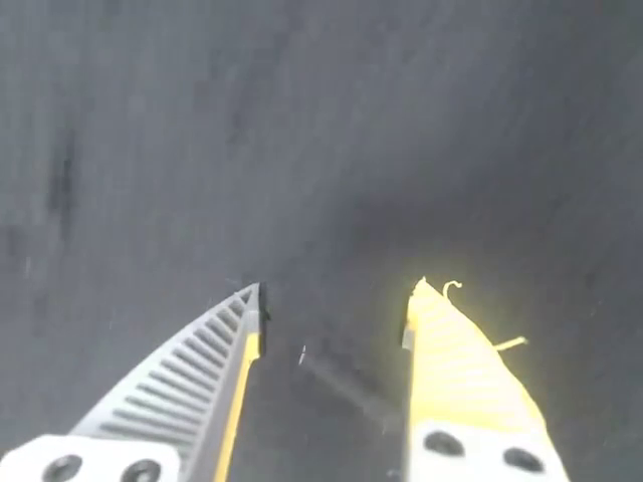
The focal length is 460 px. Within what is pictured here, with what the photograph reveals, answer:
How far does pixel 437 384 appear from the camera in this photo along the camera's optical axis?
8.7cm

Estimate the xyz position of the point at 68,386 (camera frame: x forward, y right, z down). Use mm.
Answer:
(180, -95, 60)

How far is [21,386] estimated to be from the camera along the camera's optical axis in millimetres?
179

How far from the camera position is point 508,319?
0.176 m

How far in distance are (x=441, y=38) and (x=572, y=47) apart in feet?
0.128

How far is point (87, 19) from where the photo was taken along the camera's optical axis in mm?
126

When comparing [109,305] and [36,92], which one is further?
[109,305]

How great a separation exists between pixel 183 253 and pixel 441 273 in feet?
0.302

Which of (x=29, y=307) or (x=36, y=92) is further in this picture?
(x=29, y=307)

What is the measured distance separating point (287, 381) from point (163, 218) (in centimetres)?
8.2

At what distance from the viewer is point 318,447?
20.1 centimetres

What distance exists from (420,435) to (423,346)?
27 millimetres

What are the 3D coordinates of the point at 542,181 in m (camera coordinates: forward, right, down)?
(0.152, 0.077, -0.018)

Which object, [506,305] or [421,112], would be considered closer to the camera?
[421,112]

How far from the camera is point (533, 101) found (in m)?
0.140

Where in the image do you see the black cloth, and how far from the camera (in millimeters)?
(302,121), 140 millimeters

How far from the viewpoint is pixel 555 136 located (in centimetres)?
14.5

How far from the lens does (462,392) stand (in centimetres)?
8.5
